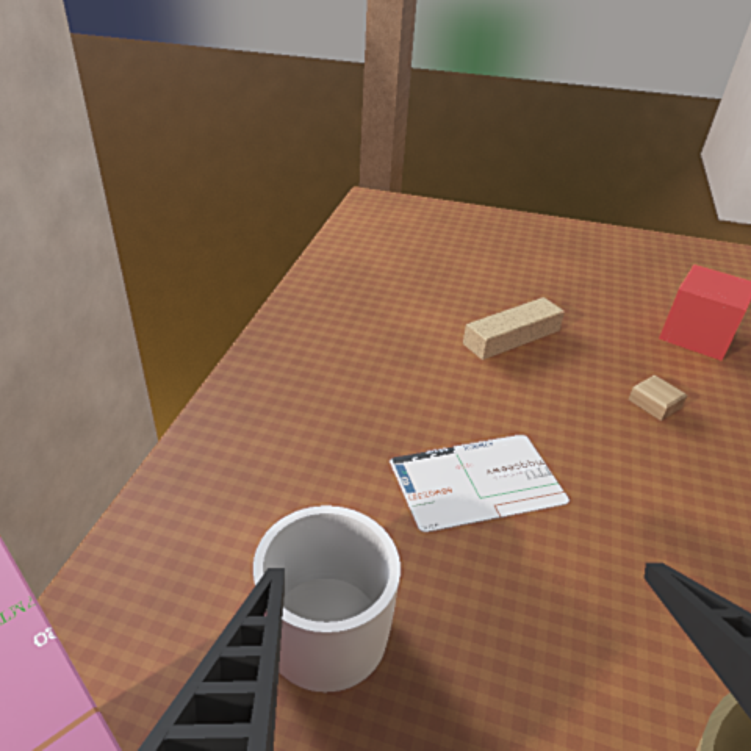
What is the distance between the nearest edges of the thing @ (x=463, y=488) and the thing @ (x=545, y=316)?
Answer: 7.4 centimeters
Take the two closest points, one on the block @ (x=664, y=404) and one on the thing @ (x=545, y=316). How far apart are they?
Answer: 7.7 centimeters
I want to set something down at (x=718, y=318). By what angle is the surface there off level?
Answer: 90 deg
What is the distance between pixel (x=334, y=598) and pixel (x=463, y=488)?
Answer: 10.1 centimeters
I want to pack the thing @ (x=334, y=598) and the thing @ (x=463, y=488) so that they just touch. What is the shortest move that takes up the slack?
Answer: 4.7 centimeters
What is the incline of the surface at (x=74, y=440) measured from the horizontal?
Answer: 90 deg
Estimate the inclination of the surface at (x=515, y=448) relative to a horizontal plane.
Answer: 0 deg
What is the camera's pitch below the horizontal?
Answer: 39 deg
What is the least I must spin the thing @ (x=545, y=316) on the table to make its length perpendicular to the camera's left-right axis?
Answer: 55 deg
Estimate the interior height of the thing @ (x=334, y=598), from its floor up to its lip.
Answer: 4.7 centimeters
